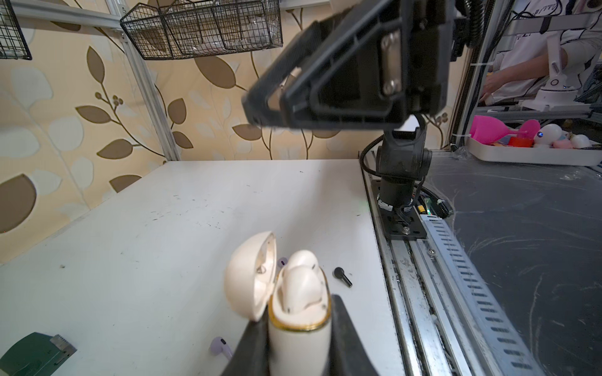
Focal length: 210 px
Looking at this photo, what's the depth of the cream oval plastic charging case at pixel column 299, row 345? 6.2 cm.
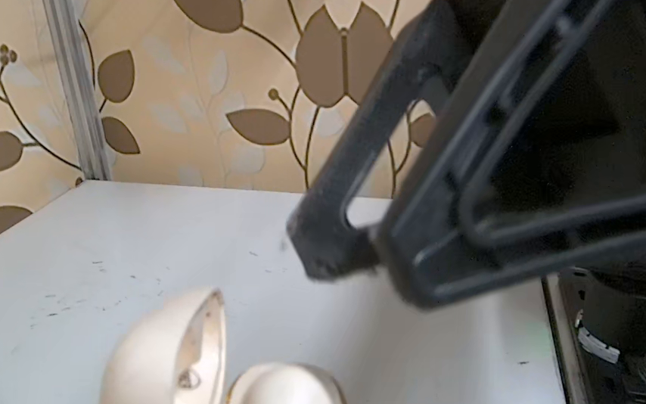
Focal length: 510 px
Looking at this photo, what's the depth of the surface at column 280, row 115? 77.7 cm.
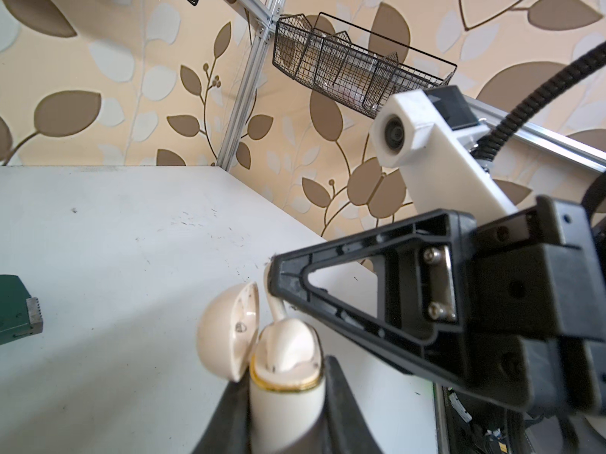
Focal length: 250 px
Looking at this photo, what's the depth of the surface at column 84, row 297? 25.7 cm.
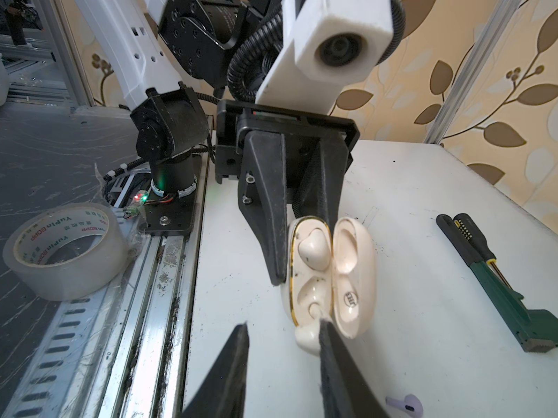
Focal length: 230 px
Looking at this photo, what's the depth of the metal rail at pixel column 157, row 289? 28.0 cm.
